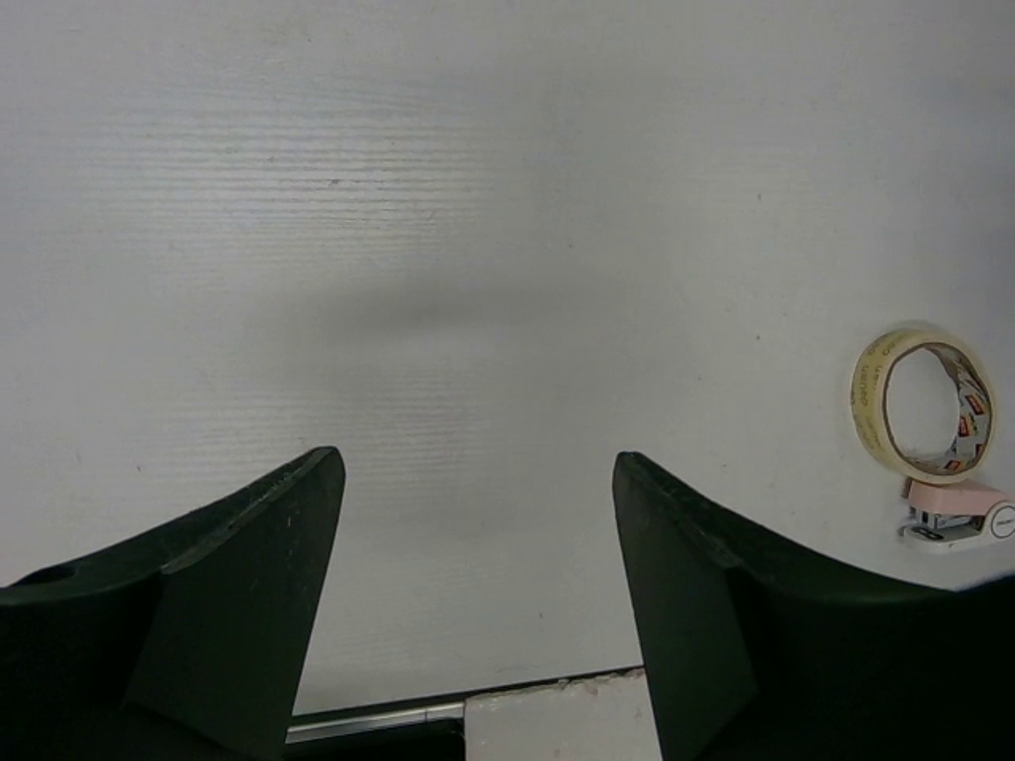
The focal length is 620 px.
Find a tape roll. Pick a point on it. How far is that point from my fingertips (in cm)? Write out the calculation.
Where the fingertips would meet: pixel (477, 461), depth ≈ 14.9 cm
Tape roll: pixel (953, 466), depth ≈ 37.0 cm
Ahead = object depth - fingertip depth = 37.0 - 14.9 = 22.1 cm
Right of the fingertips ≈ 27.9 cm
Down from the fingertips ≈ 2.9 cm
Total distance = √(ahead² + right² + down²) = √(22.1² + 27.9² + 2.9²) = 35.7 cm
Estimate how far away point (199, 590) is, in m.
0.08
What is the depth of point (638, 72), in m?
0.29
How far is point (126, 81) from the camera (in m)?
0.25
